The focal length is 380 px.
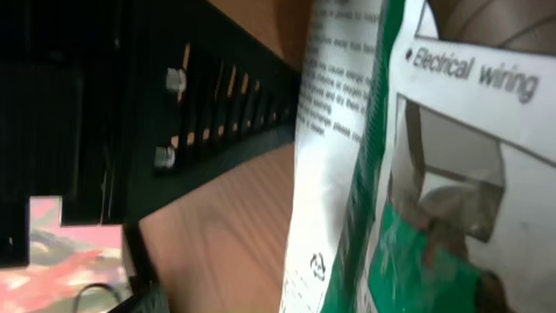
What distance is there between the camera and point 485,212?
0.086m

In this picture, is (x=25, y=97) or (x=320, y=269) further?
(x=320, y=269)

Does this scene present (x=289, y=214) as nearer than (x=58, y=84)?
No

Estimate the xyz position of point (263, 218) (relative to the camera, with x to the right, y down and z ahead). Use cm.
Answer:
(-0.7, 3.2, 19.3)

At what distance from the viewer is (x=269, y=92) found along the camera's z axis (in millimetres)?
123

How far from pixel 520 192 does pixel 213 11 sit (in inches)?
3.26

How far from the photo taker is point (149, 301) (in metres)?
0.086

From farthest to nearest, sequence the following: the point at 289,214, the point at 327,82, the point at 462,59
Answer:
the point at 289,214 → the point at 327,82 → the point at 462,59

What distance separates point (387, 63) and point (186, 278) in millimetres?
281

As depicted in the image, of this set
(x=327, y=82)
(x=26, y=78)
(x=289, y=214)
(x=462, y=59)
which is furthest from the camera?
(x=289, y=214)

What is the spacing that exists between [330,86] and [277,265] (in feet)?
0.319

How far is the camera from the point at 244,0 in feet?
0.653

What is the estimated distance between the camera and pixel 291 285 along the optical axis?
0.156 meters

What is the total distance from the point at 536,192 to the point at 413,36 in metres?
0.050

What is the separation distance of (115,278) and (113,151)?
107.9 cm

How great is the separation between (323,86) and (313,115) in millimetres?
11

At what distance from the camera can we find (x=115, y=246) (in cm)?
99.7

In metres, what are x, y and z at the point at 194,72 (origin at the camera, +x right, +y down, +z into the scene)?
(-0.021, -0.021, 0.097)

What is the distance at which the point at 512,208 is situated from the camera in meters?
0.080

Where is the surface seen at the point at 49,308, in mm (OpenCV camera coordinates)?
(-580, 389, 984)

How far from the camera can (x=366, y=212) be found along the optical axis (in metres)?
0.116

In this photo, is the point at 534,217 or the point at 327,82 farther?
the point at 327,82

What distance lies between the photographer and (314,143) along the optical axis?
0.435 feet
